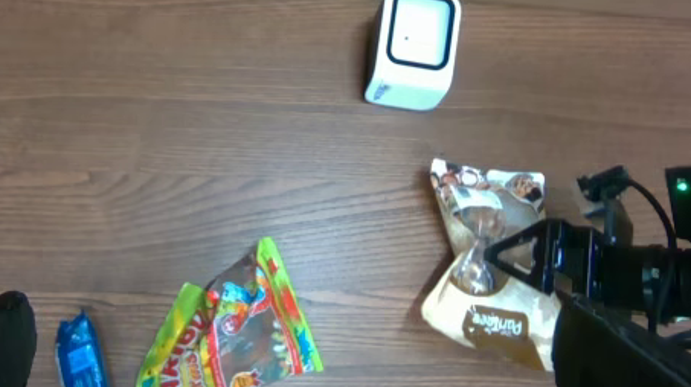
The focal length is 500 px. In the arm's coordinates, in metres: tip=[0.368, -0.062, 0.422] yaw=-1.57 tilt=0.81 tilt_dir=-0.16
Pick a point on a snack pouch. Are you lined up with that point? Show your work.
Snack pouch: at (234, 342)
Going straight down, the gripper lands at: (217, 322)
Offset right in the image: about 0.016 m
Offset up in the image: about -0.017 m
Image right, in the arm's axes = (cos(yaw), sin(yaw)) = (cos(-1.57), sin(-1.57)) = (0.001, -1.000)
Image up, in the arm's axes = (-sin(yaw), cos(yaw)) = (1.000, 0.001)
Move = offset right * image right + offset up * image up = 0.016 * (0.001, -1.000) + (-0.017) * (1.000, 0.001) = (-0.017, -0.016) m
New position = tip + move = (0.368, -0.062) + (-0.017, -0.016) = (0.351, -0.078) m
Distance to move = sqrt((-0.017)^2 + (-0.016)^2) = 0.023 m
Lined up (within 0.02 m)? 0.023 >= 0.02, so no
